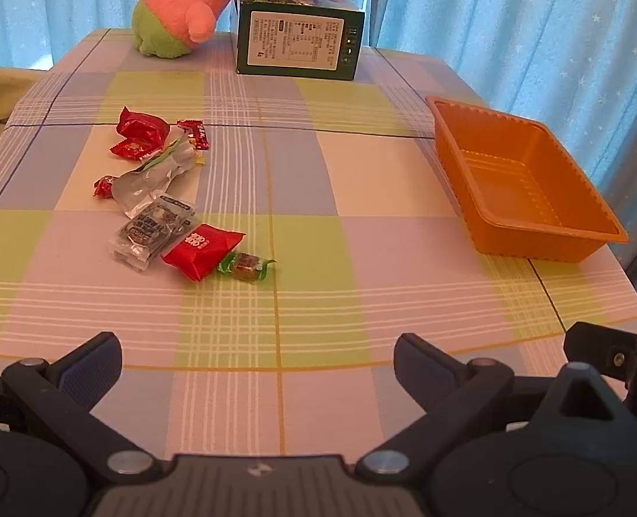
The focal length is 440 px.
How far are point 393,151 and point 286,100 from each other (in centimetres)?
17.9

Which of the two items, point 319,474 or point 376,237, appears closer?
point 319,474

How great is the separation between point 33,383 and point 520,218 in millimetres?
554

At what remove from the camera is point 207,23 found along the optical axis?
626 millimetres

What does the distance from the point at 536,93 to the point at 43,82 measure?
1.131 meters

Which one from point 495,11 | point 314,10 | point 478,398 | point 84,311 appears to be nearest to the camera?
point 478,398

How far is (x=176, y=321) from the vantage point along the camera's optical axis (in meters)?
0.331

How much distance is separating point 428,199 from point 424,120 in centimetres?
21.3

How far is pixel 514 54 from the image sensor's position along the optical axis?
915 mm

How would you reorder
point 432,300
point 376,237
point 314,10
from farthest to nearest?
point 314,10 → point 376,237 → point 432,300

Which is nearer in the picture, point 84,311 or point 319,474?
point 319,474

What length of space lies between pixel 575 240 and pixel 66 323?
50.3 centimetres

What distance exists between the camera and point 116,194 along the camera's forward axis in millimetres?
380

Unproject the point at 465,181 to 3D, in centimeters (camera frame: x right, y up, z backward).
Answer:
(15.6, 7.9, -44.0)

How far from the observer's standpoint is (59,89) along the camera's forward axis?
0.554 m

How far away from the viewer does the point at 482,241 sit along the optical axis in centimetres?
44.3

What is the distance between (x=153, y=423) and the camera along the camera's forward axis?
0.270 metres

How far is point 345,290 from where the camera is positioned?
15.26 inches

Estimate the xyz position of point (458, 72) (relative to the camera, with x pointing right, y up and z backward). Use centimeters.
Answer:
(36.7, 46.0, -100.0)

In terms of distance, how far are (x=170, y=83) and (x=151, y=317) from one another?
1.422 feet

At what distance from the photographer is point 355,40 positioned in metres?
0.667

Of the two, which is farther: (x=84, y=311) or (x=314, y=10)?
(x=314, y=10)

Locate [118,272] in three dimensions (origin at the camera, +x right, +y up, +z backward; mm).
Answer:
(-172, -13, -352)
